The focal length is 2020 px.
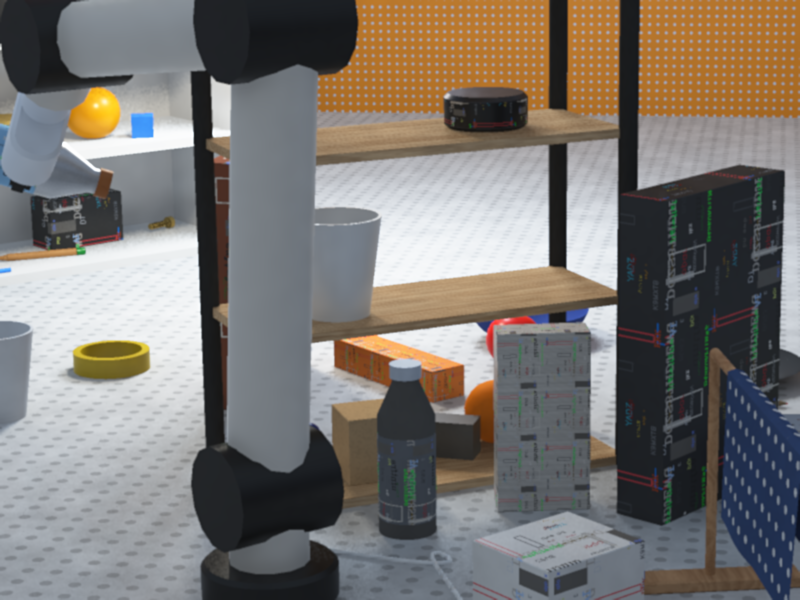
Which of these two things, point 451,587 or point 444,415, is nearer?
point 451,587

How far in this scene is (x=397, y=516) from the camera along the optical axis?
190.2 centimetres

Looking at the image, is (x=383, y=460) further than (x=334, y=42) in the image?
Yes

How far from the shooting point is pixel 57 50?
1.844 meters

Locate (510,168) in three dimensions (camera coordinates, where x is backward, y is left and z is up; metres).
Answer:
(-3.787, -0.207, 0.246)

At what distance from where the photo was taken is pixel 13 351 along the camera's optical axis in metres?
2.259

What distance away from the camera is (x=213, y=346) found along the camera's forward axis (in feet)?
6.735

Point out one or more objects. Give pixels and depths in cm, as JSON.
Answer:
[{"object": "bottle", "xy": [406, 456], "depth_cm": 188.6}, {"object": "can", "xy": [485, 109], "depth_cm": 200.4}]

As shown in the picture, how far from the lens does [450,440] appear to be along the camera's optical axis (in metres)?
2.103

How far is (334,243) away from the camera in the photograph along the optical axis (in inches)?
76.72

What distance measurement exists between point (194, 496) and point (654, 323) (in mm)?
461

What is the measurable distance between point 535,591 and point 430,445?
0.317m

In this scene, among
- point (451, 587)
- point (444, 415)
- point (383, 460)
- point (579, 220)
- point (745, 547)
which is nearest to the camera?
point (745, 547)

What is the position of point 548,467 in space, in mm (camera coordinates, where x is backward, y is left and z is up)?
(-1967, -144, -163)

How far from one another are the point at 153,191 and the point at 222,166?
1052 millimetres

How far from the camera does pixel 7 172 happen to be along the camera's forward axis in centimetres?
200.3

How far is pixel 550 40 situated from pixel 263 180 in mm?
604

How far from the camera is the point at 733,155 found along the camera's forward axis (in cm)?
388.4
